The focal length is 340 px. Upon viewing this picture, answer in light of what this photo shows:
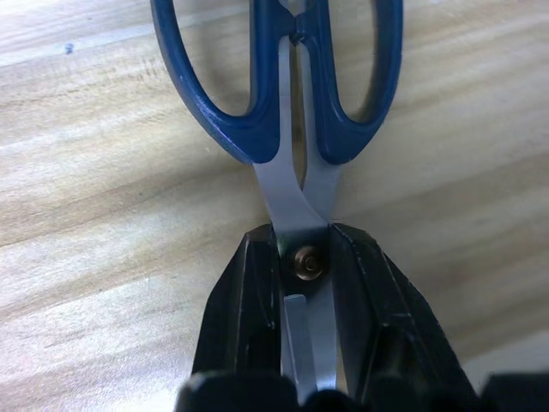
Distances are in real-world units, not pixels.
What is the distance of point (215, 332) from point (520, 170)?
126 millimetres

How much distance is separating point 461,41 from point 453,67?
0.037 feet

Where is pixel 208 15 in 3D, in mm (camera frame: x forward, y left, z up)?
(113, 22, 65)

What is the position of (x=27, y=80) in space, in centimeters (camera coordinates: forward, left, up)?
(11.1, 8.2, 4.2)

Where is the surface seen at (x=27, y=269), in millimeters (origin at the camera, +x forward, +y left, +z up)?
(109, 80, -20)

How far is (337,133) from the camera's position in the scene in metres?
0.09

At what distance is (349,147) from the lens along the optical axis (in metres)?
0.10

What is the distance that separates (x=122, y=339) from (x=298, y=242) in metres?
0.07

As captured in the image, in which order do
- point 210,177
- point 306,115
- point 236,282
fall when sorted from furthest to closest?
1. point 210,177
2. point 306,115
3. point 236,282

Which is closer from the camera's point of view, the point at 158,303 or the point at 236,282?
the point at 236,282

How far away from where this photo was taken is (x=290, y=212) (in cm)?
9.4

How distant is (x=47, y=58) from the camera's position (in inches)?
4.38

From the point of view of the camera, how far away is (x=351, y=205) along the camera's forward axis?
0.387 ft

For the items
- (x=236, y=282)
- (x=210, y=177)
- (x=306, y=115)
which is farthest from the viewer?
(x=210, y=177)

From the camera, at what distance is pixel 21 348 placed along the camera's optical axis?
0.11 m

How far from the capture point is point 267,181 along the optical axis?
0.305ft

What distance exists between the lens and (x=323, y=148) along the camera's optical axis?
0.308ft

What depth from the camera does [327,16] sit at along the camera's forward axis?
9.7cm

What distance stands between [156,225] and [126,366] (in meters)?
0.05

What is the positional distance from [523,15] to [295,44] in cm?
10.2

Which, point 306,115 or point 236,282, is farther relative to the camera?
point 306,115

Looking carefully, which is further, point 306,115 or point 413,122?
point 413,122

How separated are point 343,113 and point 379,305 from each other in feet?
0.18
